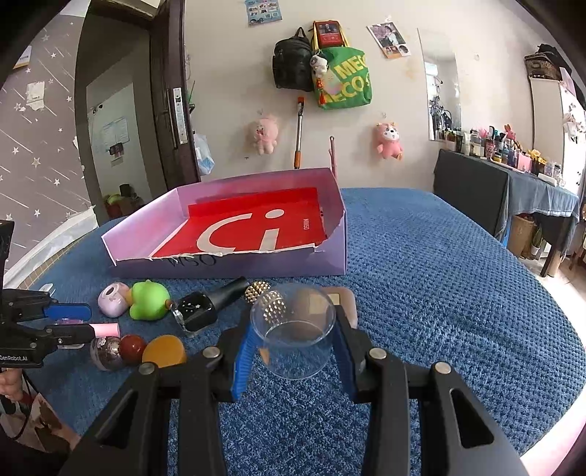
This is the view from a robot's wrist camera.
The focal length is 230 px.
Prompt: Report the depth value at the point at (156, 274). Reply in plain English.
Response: The distance between the camera and the point at (156, 274) comes out to 9.3 in.

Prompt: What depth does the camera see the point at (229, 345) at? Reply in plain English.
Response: Measured from the camera, the point at (229, 345) is 3.2 in away.

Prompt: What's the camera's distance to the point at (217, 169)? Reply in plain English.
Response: The z-distance from the camera to the point at (217, 169) is 54.0 in.

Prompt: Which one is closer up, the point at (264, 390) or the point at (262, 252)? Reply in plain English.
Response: In the depth comparison of the point at (264, 390) and the point at (262, 252), the closer one is the point at (264, 390).

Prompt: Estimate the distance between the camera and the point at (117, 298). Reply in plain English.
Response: Along the camera's viewing axis, the point at (117, 298) is 7.3 in out.

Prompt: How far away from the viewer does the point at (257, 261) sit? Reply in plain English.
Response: The point at (257, 261) sits 8.3 in from the camera.

